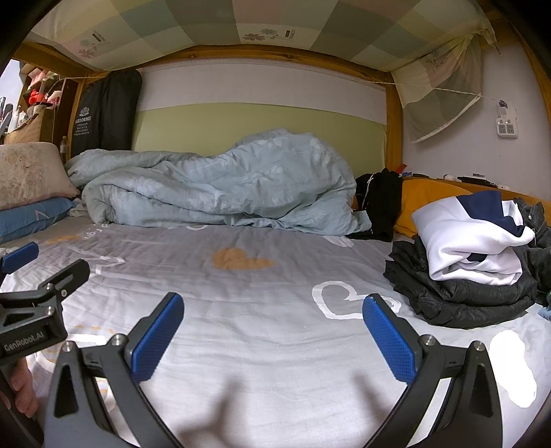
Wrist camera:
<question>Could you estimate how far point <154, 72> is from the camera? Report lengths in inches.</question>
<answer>30.2in.</answer>
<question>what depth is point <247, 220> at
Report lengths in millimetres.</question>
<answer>670mm.</answer>
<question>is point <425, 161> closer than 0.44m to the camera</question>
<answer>No.</answer>
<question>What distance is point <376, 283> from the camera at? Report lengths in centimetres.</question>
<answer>32.9cm.</answer>
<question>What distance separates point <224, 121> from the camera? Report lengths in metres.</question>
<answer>0.913m.</answer>
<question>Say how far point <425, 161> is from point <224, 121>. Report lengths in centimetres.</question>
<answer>102.3cm.</answer>
